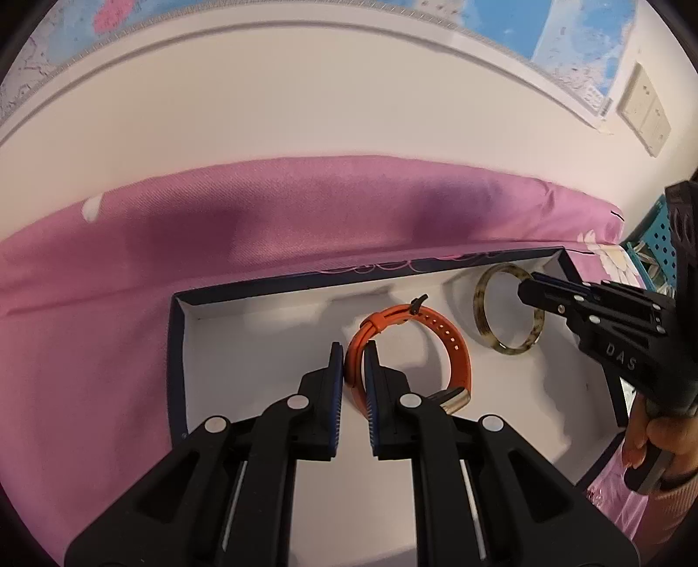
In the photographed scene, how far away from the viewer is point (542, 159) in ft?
0.682

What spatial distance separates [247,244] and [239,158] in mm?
63

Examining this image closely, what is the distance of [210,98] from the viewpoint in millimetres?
116

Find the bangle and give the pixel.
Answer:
(480, 314)

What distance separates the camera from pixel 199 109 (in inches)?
4.68

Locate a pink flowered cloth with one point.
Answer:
(109, 305)

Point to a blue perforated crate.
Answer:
[655, 244]

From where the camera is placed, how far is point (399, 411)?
7.3 cm

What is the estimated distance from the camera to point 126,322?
0.426ft

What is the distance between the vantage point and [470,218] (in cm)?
22.4

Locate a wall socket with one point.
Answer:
[646,114]

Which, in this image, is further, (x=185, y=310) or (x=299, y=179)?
(x=299, y=179)

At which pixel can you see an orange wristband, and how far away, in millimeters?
[458, 349], 133 millimeters

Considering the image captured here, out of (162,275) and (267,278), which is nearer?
(267,278)

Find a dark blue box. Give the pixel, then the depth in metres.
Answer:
(177, 349), 0.107 metres

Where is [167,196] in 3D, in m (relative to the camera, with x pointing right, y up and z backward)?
(-0.125, 0.057, -0.144)

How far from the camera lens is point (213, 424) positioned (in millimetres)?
62

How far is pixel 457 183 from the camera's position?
19.8 cm

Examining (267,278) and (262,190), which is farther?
(262,190)

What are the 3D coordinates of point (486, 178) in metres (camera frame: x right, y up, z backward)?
(0.120, 0.091, -0.205)

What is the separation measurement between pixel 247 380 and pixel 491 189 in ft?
0.787

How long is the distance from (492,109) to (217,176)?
0.690 ft

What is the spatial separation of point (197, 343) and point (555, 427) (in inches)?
9.68
